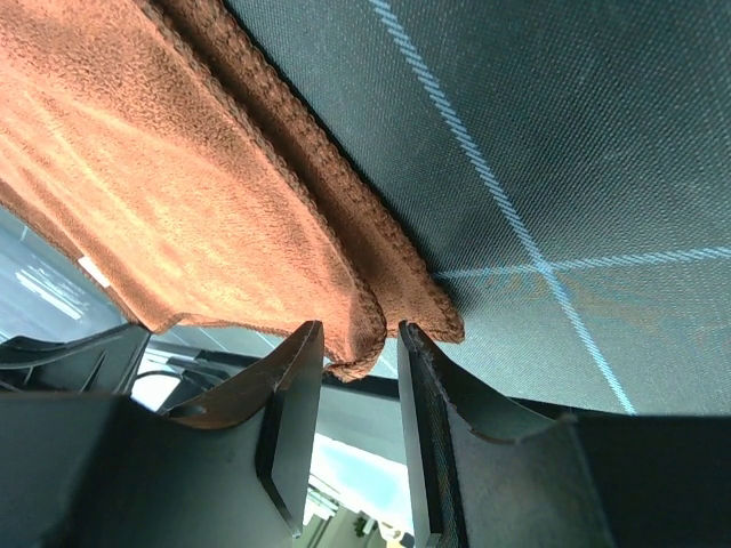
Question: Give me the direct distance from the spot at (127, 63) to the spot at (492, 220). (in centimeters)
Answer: Approximately 10.1 cm

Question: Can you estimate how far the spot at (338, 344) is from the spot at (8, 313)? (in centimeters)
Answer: Approximately 67.7 cm

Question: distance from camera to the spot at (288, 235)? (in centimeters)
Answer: Approximately 14.8 cm

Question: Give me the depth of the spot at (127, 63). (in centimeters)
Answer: Approximately 11.4 cm

